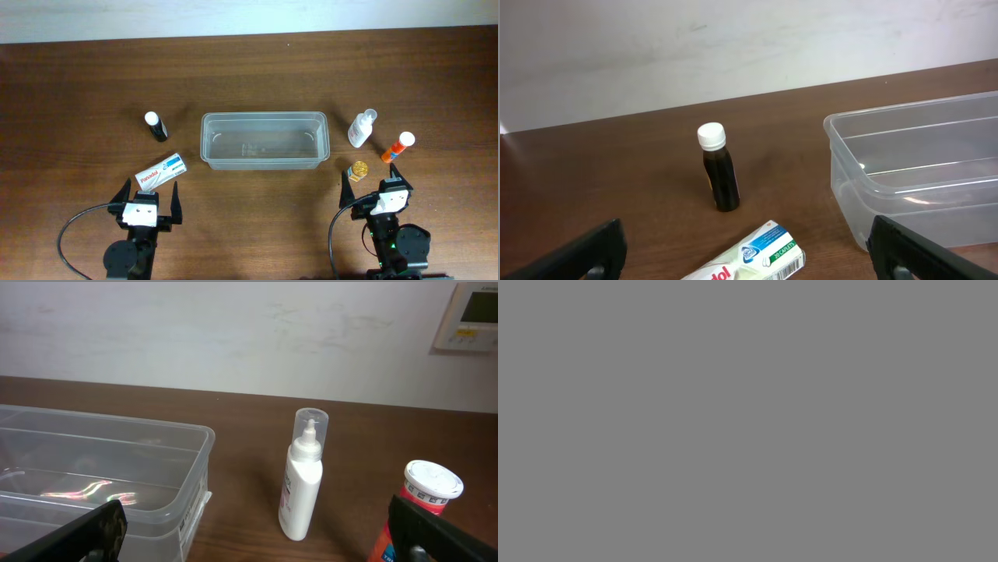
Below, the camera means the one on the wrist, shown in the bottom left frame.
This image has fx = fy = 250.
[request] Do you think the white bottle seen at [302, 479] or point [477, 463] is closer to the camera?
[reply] The white bottle seen at [302, 479].
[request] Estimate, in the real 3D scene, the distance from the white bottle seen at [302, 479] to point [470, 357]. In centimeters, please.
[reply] Straight line: 56.8 centimeters.
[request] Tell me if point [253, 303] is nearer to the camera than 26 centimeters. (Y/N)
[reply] N
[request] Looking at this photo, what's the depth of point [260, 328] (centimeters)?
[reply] About 55.7 centimeters.
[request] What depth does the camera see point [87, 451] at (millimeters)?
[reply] Approximately 322 millimeters.
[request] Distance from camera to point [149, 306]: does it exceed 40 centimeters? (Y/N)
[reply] Y
